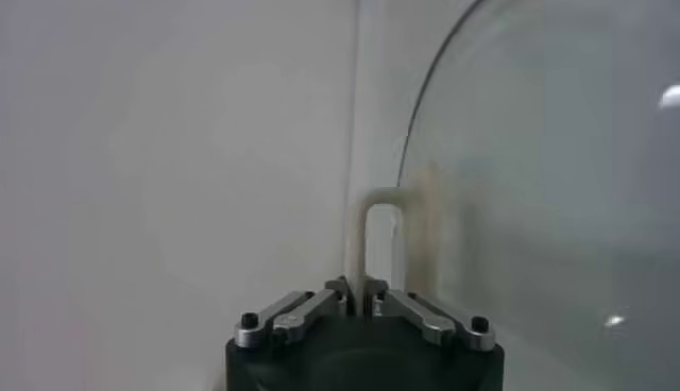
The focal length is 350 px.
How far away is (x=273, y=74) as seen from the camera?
1.733 feet

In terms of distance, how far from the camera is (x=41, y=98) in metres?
0.486

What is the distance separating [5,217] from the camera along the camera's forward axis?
488 millimetres

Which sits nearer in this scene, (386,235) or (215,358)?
(386,235)

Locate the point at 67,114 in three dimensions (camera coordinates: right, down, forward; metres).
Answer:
(-0.386, -0.123, 0.491)

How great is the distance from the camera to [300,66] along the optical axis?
1.751 feet

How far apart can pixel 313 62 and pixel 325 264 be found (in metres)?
0.312

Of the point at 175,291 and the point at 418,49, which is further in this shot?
the point at 175,291

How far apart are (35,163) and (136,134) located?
14.1 centimetres

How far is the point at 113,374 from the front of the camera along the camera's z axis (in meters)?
0.519

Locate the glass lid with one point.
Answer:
(554, 190)

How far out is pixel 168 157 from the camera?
512 mm

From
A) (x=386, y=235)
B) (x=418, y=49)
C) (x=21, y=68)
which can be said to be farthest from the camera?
(x=21, y=68)

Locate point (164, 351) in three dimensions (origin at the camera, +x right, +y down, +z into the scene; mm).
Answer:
(-266, 227, 527)

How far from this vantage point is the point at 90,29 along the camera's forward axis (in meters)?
0.491

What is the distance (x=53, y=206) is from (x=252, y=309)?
319mm

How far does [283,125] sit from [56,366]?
483 mm

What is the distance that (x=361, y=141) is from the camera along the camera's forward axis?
0.508 m
